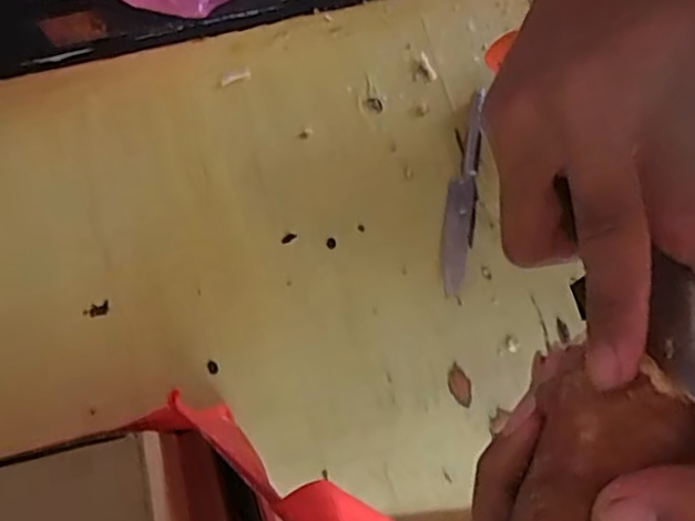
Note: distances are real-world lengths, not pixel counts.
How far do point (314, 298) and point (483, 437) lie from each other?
19.2cm

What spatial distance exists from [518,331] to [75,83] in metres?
0.50

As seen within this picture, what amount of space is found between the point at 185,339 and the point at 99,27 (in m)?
0.34

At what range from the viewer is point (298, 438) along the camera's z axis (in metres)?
0.62

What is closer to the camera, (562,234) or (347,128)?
(562,234)

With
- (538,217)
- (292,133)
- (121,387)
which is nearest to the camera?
(538,217)

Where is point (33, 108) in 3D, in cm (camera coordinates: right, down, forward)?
(-31.4, -15.3, 67.0)

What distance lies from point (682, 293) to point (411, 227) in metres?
0.46

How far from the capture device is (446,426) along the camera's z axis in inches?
24.72

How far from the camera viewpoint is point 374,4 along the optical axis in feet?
2.41

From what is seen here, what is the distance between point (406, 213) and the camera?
2.244 ft

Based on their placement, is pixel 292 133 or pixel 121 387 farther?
pixel 292 133

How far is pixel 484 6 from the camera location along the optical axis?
74.4cm

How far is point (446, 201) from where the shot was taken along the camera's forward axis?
2.268 ft

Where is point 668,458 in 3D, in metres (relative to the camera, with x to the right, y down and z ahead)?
(0.088, 0.054, 0.200)

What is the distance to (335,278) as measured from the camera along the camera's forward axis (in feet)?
2.17

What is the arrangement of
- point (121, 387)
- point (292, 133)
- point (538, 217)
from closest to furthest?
point (538, 217) → point (121, 387) → point (292, 133)

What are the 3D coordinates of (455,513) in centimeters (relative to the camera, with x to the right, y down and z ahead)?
(8.9, 21.1, 60.8)

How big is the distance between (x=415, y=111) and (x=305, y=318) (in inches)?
9.47

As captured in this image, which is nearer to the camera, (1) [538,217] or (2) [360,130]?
(1) [538,217]

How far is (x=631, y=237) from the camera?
0.21 metres

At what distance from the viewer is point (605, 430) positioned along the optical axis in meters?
0.21

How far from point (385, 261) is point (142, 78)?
1.028 feet
